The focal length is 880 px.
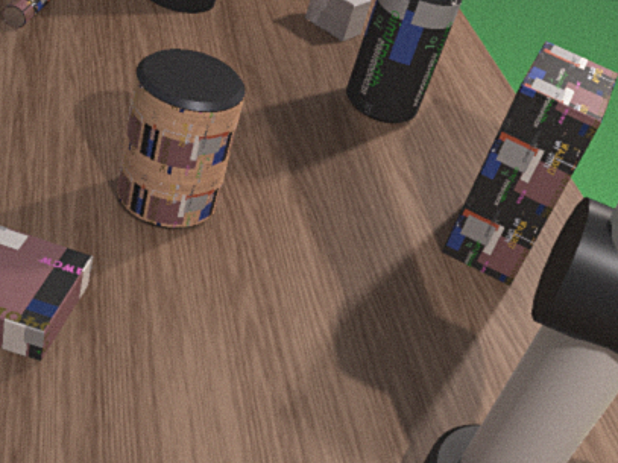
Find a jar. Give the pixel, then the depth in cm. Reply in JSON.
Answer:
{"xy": [406, 35], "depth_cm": 77.7}

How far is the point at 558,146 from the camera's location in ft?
2.039

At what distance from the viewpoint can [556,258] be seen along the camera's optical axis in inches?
16.37

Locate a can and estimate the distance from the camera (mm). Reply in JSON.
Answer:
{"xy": [178, 137], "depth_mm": 590}

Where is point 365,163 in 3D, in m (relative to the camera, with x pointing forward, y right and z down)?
(0.779, 0.050, -0.060)

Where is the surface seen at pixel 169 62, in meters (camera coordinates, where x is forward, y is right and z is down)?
(0.605, -0.094, -0.114)

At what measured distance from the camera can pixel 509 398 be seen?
0.453 meters

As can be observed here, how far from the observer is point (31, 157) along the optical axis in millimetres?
666

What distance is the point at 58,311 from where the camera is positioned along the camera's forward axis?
1.729 feet

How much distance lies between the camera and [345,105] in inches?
33.30

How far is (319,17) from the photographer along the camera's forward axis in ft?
3.118

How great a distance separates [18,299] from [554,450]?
1.028 ft

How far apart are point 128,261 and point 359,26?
45.9 cm

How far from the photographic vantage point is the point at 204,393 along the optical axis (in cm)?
53.9
